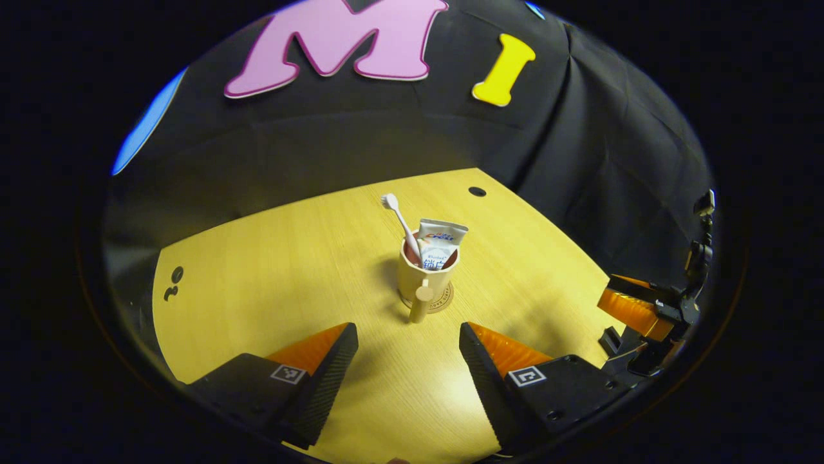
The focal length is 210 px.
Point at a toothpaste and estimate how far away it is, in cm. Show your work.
Location: (441, 234)
Edges: (417, 242), (456, 249)
Size in the image = √((456 - 417)² + (249 - 242)²) = 40 px
True size ≈ 4.4 cm
Depth = focal length · true size / size in the image = 210 · 4.4 / 40 = 23.1 cm
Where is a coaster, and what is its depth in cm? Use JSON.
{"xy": [441, 301], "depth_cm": 31.2}
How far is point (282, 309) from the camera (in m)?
0.266
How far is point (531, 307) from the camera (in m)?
0.314
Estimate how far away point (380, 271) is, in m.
0.346
